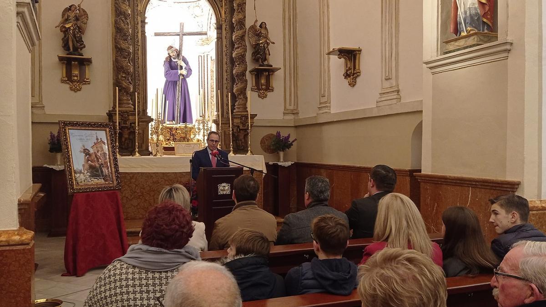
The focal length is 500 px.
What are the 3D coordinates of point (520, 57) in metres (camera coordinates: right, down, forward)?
(2.32, -0.91, 4.68)

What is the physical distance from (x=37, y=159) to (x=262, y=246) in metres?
7.27

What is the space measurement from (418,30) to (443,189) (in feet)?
8.08

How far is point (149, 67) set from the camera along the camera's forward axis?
10008 millimetres

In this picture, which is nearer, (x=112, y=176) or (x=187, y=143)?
(x=112, y=176)

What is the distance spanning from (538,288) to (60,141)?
26.2 feet

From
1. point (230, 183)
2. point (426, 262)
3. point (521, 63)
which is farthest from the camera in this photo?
point (230, 183)

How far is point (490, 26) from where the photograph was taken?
16.6 ft

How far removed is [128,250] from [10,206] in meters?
1.15

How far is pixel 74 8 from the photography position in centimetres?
881

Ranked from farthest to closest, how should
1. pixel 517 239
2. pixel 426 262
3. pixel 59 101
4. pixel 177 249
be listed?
pixel 59 101 > pixel 517 239 > pixel 177 249 > pixel 426 262

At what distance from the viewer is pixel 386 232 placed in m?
2.93

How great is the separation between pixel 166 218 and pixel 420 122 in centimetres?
519

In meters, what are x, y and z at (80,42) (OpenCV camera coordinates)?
(-3.41, -1.96, 8.83)

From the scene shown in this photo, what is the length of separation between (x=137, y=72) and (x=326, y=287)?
307 inches

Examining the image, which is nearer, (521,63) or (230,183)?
(521,63)

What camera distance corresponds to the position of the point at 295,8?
10.5 m

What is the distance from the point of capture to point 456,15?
5.42 metres

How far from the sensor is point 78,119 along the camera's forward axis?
9070mm

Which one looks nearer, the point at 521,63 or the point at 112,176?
the point at 521,63

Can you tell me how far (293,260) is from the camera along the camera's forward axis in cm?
374

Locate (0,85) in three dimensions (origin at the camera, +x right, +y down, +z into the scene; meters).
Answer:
(-1.69, -0.42, 3.09)

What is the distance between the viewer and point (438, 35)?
571cm
